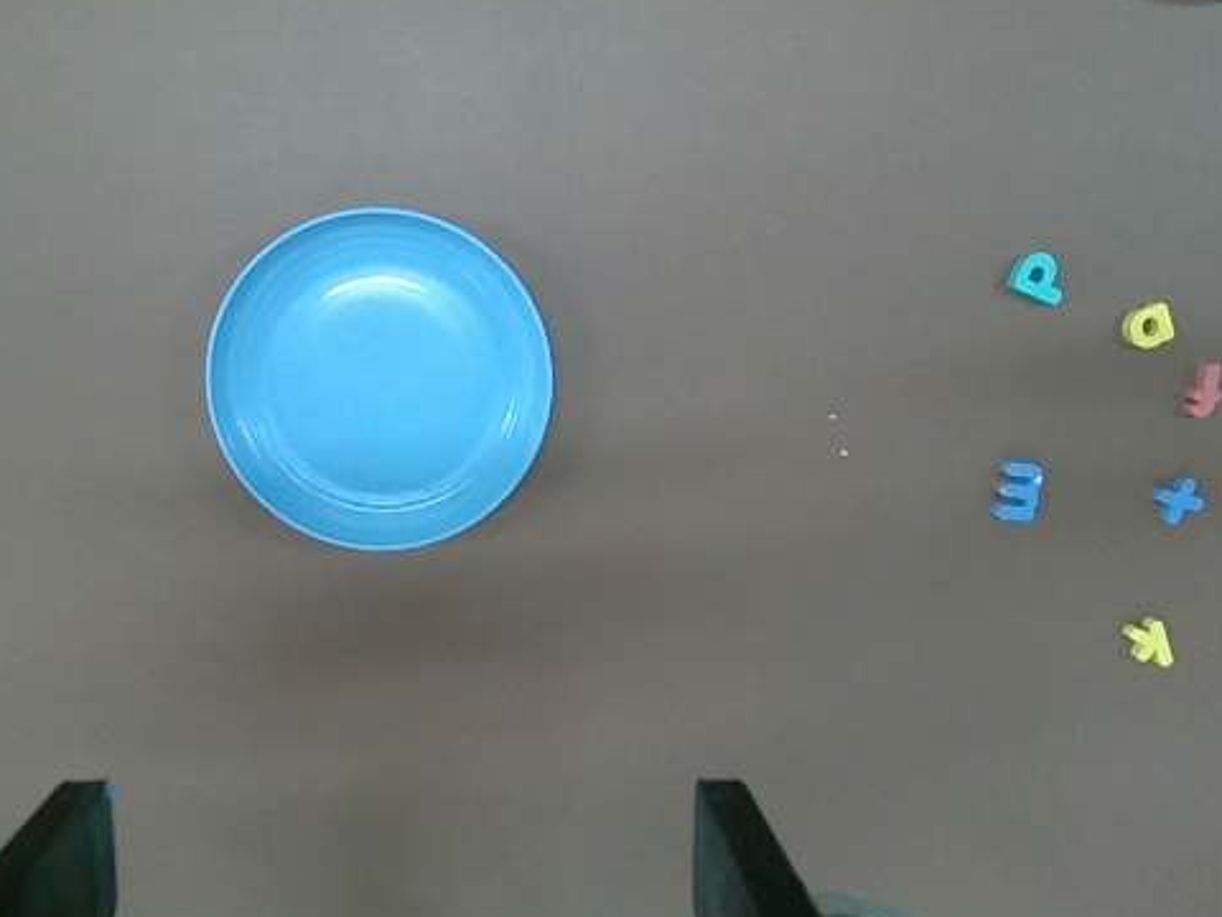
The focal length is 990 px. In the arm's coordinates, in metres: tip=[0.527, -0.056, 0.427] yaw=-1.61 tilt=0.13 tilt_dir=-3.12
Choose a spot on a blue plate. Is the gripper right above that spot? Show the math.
Blue plate: at (378, 355)
Spot straight below the gripper: (444, 375)
Gap right in the picture ≈ -0.039 m
Gap up in the picture ≈ 0.012 m
Picture right, in the arm's axes = (cos(yaw), sin(yaw)) = (cos(-1.61), sin(-1.61)) = (-0.039, -0.999)
Picture up, in the arm's axes = (-sin(yaw), cos(yaw)) = (0.999, -0.039)
Move = gap right × picture right + gap up × picture up = -0.039 × (-0.039, -0.999) + 0.012 × (0.999, -0.039) = (0.014, 0.038) m
New position = tip + move = (0.527, -0.056) + (0.014, 0.038) = (0.541, -0.018) m
Length of the move = √(0.014² + 0.038²) = 0.040 m
Lined up (within 0.02 m)? 0.040 ≥ 0.02, so no
